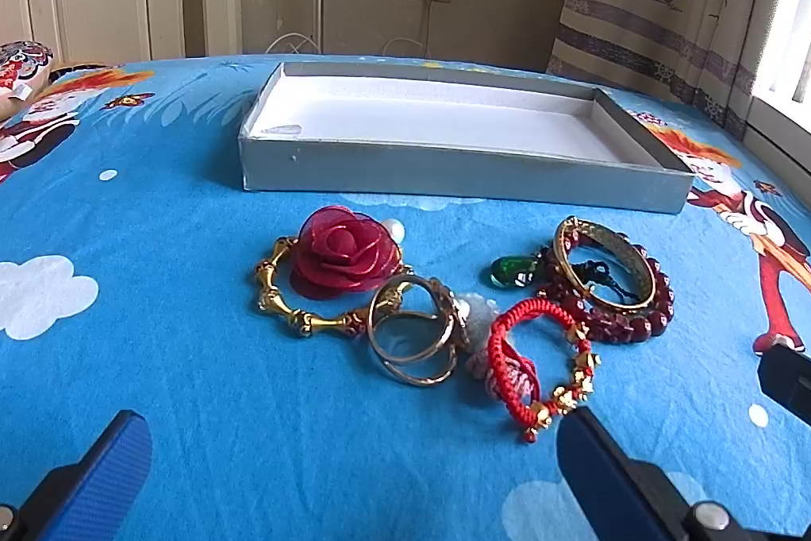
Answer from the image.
Hey, how wide's the red fabric rose?
A: 2 centimetres
B: 3 centimetres
C: 7 centimetres
D: 4 centimetres
D
Give me the depth of the small green pendant.
A: 13 centimetres
B: 22 centimetres
B
What depth does the camera see the red fabric rose at?
A: 31 centimetres
B: 21 centimetres
B
